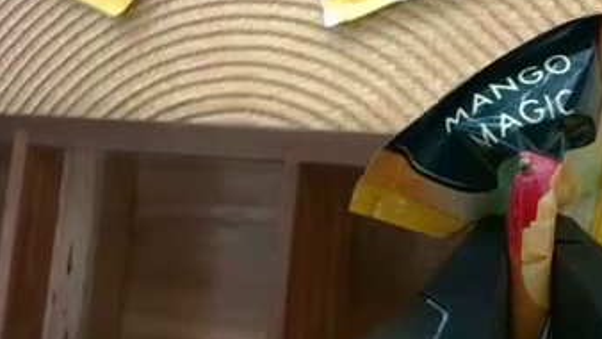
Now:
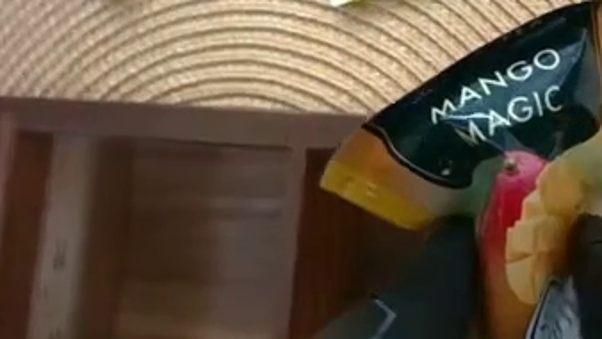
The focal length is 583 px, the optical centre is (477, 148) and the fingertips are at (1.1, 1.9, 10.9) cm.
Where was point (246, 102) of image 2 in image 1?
[245, 117]
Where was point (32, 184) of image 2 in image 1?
[44, 196]
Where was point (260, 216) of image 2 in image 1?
[255, 224]
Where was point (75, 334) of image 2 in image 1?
[84, 335]
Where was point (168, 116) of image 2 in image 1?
[173, 133]
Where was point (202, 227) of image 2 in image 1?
[199, 234]
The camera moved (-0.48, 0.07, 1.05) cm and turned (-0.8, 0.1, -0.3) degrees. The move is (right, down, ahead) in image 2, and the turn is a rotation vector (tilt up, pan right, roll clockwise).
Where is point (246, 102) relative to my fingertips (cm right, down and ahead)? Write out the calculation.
Match in image 1: (245, 117)
Lens distortion: small
With the camera's turn undone = (245, 117) rotated by (0.8, -0.1, 0.3) degrees = (244, 108)
Shift in y = 108 - 102 = 6 px, too small to triangulate
Depth ≈ 17.9 cm
Right of the camera = (x - centre x) · depth / focal length = (246 - 477) · 17.9 / 583 = -7.1 cm
Down from the camera = (y - centre y) · depth / focal length = (102 - 148) · 17.9 / 583 = -1.4 cm
From the fingertips = (right, down, depth) - fingertips = (-7.1, -1.4, 17.9) - (1.1, 1.9, 10.9) = (-8.2, -3.3, 7.0) cm
Is that point where the fingertips would close? no
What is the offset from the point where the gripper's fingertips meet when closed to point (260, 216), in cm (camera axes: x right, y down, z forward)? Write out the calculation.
Match in image 1: (255, 224)
Lens distortion: small
With the camera's turn undone = (255, 224) rotated by (0.8, -0.1, 0.3) degrees = (254, 215)
Shift in x = 254 - 260 = -6 px, too small to triangulate
Depth ≈ 16.6 cm
Right of the camera = (x - centre x) · depth / focal length = (260 - 477) · 16.6 / 583 = -6.2 cm
Down from the camera = (y - centre y) · depth / focal length = (216 - 148) · 16.6 / 583 = 1.9 cm
From the fingertips = (right, down, depth) - fingertips = (-6.2, 1.9, 16.6) - (1.1, 1.9, 10.9) = (-7.3, 0.0, 5.7) cm
Is that point where the fingertips would close? no
